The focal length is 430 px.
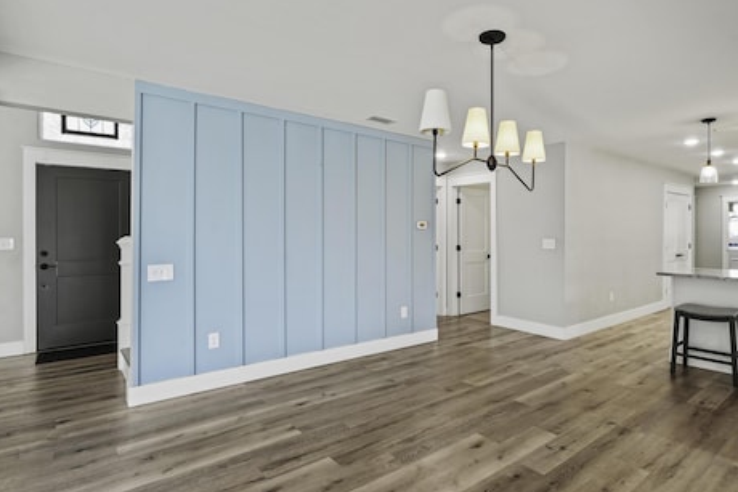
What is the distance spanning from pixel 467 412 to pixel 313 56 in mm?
2738

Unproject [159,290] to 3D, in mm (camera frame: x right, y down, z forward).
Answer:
(-1622, 346, 3636)

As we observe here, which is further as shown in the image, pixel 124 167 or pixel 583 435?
pixel 124 167

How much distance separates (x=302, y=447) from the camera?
2756mm

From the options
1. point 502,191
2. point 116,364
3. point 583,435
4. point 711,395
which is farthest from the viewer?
point 502,191

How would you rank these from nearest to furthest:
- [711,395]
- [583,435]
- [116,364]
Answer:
[583,435] < [711,395] < [116,364]

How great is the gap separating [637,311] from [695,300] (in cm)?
230

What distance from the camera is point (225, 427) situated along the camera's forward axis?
3.12 m

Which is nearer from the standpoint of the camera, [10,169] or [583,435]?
[583,435]

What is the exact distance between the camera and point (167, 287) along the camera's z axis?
367cm

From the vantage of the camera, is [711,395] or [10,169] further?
[10,169]

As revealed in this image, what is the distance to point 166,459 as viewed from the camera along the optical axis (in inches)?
107

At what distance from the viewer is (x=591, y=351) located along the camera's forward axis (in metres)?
4.56

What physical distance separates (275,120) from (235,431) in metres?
2.61

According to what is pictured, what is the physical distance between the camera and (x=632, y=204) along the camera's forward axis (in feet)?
19.8

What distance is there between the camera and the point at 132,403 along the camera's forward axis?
356cm

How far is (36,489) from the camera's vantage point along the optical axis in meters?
2.47

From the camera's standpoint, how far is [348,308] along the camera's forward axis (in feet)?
15.1

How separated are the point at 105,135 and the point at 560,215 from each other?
5.52 metres

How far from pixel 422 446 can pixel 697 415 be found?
2039 millimetres

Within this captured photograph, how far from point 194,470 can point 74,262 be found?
3775 mm

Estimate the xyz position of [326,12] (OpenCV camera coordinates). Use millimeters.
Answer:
(-215, -1263, 2311)

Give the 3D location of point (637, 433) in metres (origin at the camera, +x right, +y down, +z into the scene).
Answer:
(1.77, 1.23, 2.69)
